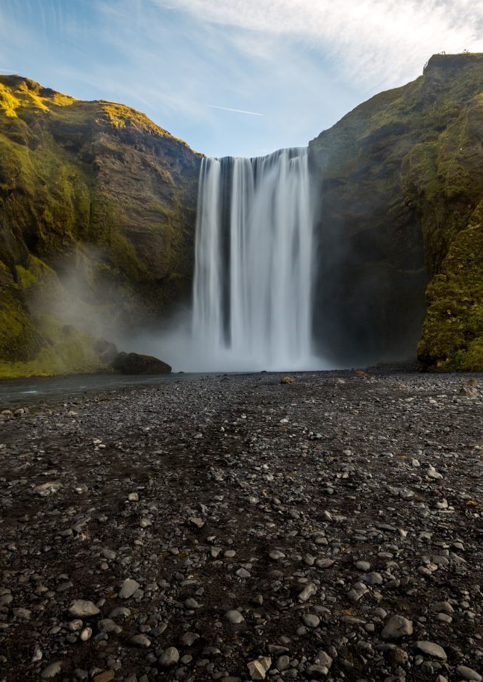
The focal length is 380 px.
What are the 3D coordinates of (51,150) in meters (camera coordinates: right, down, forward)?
(-26.94, -27.08, 53.47)

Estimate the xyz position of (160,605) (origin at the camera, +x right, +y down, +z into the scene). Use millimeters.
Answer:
(-732, 2406, 3586)

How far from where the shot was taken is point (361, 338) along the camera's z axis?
167ft

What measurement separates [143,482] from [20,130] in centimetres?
5931

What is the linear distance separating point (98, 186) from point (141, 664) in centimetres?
5961

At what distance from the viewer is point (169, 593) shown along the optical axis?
3761mm

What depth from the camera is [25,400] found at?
20.3m

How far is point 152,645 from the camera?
3.10 meters

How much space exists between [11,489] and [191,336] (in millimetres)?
50105

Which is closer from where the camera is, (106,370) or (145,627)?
(145,627)

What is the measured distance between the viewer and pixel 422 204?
3608 centimetres

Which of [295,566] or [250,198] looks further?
[250,198]

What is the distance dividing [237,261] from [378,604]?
53.5 meters

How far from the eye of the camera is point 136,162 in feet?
189

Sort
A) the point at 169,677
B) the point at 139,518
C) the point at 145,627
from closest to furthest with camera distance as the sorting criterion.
the point at 169,677, the point at 145,627, the point at 139,518

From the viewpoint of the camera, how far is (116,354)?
4383cm

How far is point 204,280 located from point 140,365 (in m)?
20.5

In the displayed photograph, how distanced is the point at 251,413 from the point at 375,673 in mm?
9758

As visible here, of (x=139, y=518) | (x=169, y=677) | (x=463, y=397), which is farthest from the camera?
(x=463, y=397)

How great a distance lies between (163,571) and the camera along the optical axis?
4.13 meters

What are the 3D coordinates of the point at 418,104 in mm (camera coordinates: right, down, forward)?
(21095, -28270, 43780)

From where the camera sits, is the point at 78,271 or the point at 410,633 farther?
the point at 78,271

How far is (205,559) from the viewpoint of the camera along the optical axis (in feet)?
14.2
